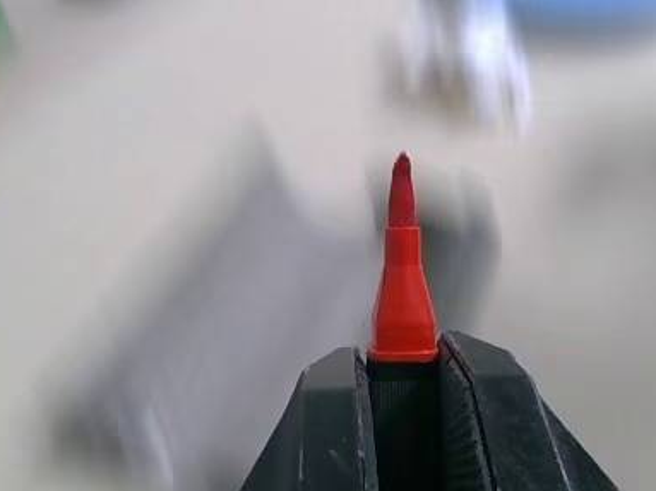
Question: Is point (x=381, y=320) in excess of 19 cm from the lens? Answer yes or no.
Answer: no

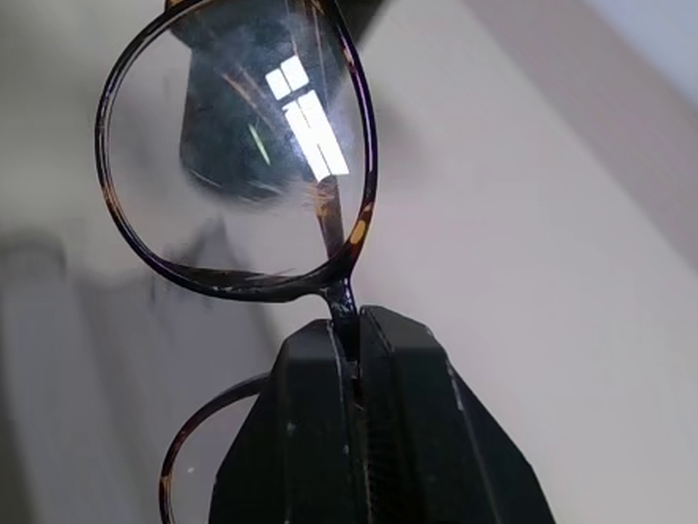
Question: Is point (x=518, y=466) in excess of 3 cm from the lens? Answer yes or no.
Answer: yes

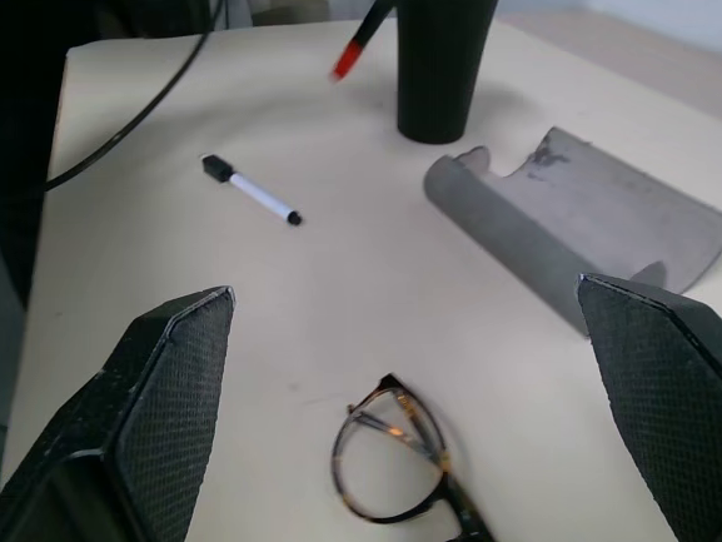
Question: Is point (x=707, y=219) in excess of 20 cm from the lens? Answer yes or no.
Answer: yes

